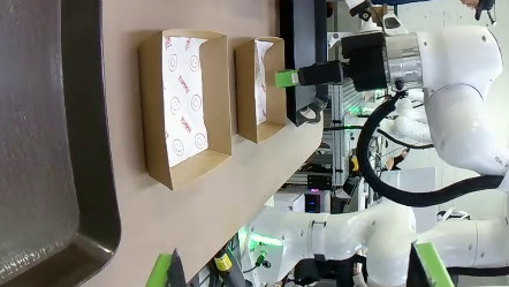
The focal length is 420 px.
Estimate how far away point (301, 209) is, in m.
2.46
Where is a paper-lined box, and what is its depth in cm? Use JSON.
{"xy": [161, 145], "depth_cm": 36.2}
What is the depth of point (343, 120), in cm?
245.6
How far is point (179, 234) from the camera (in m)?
0.43
